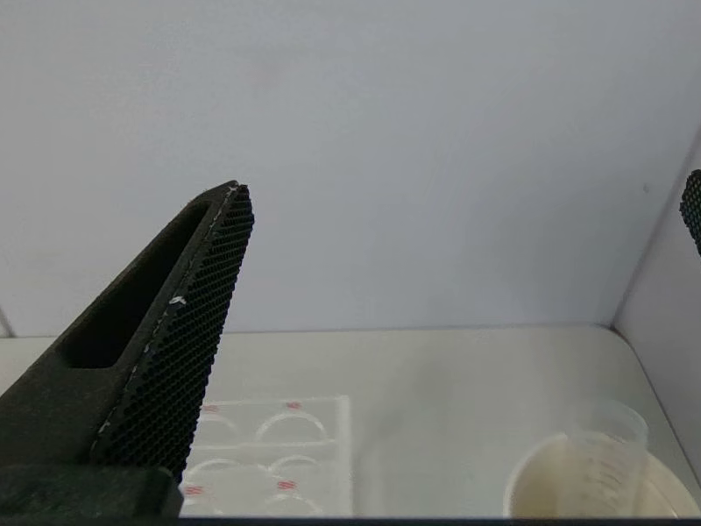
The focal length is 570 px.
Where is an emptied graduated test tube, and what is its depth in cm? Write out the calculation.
Pixel: (607, 432)
Endpoints: (567, 455), (644, 466)
Apparent size = √((644 - 567)² + (466 - 455)²) = 78 px
Real size ≈ 3.0 cm
Distance = focal length · real size / apparent size = 570 · 3.0 / 78 = 21.9 cm
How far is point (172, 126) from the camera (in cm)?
27.2
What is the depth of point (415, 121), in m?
0.29
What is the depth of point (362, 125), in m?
0.29
